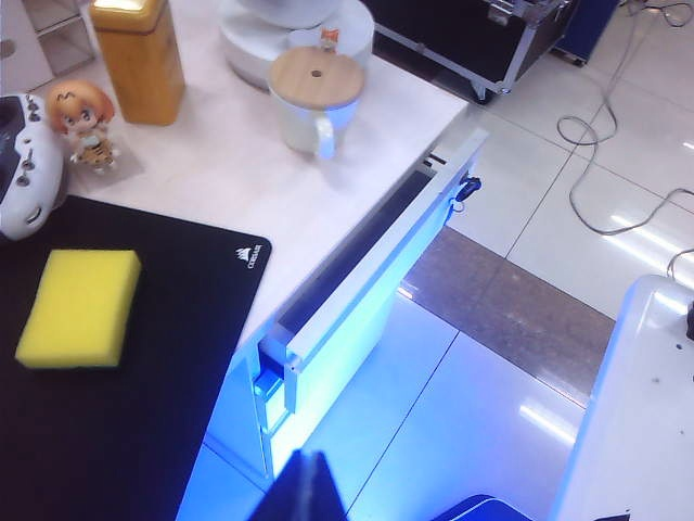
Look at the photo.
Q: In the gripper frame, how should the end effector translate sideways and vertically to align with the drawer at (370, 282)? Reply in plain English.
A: The in-plane displacement from the gripper axis to the drawer at (370, 282) amounts to 2.0 cm right and 18.7 cm down.
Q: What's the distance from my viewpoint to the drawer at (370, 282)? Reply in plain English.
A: From where the picture was taken, the drawer at (370, 282) is about 51.0 cm away.
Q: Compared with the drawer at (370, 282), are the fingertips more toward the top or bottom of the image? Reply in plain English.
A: The fingertips are closer to the bottom edge than the drawer at (370, 282).
